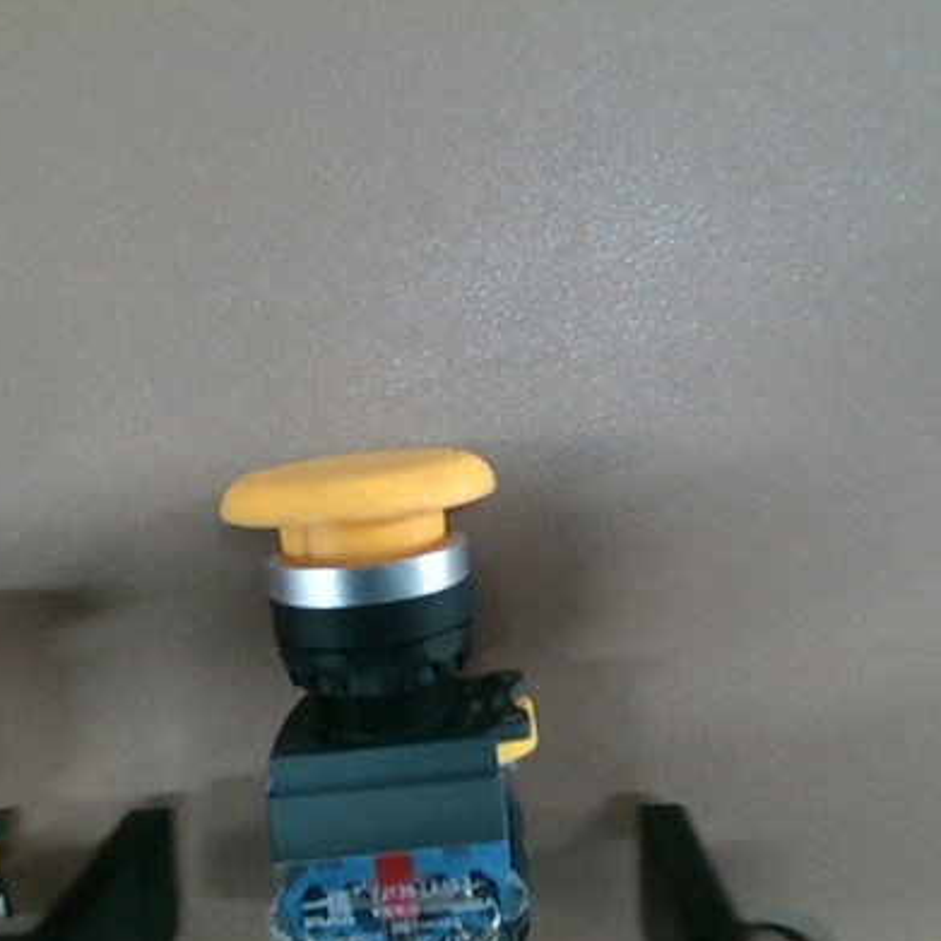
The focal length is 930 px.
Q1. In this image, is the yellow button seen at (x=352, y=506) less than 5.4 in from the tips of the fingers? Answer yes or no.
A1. yes

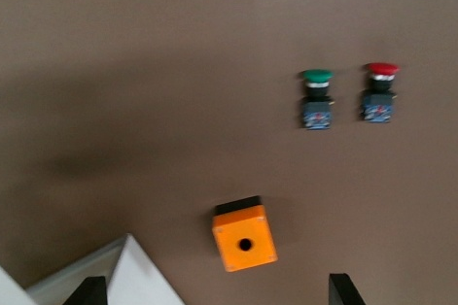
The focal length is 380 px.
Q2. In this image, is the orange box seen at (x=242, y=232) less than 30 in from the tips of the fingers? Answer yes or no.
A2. yes

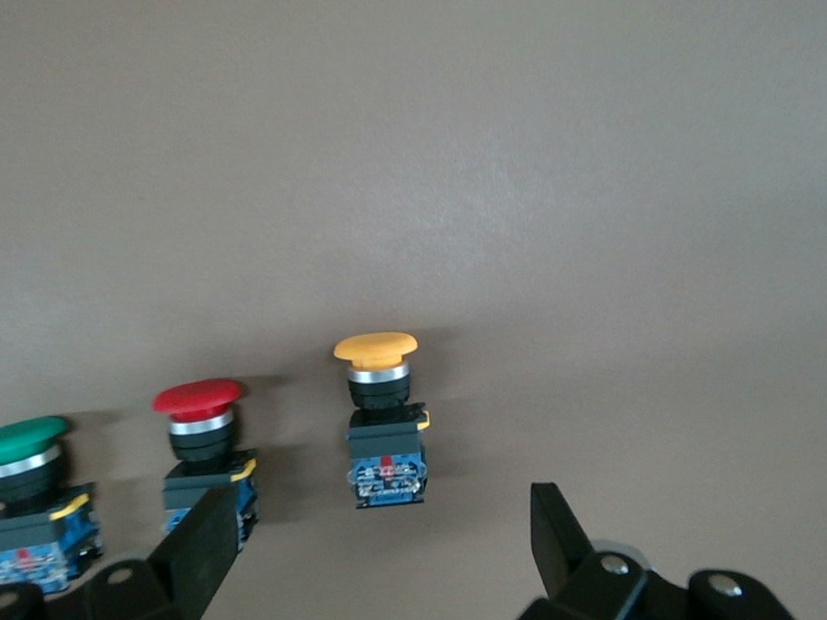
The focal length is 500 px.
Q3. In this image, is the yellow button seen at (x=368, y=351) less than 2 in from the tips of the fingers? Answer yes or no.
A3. no

